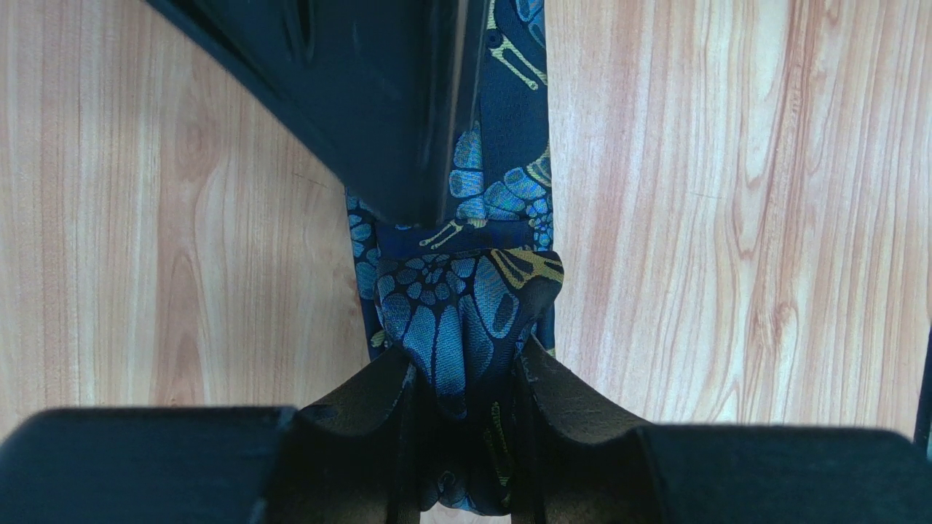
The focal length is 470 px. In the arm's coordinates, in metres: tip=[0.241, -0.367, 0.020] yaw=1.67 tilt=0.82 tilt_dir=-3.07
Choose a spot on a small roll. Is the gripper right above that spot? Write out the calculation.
Small roll: at (465, 316)
Where the gripper would land: (470, 326)
Offset right in the image ≈ -0.002 m
Offset up in the image ≈ 0.009 m
Image right, in the arm's axes = (cos(yaw), sin(yaw)) = (cos(1.67), sin(1.67)) = (-0.099, 0.995)
Image up, in the arm's axes = (-sin(yaw), cos(yaw)) = (-0.995, -0.099)
Move = offset right × image right + offset up × image up = -0.002 × (-0.099, 0.995) + 0.009 × (-0.995, -0.099) = (-0.009, -0.003) m
New position = tip + move = (0.241, -0.367) + (-0.009, -0.003) = (0.232, -0.370) m
Length of the move = √((-0.009)² + (-0.003)²) = 0.009 m
Lined up (within 0.02 m)? 0.009 < 0.02, so yes
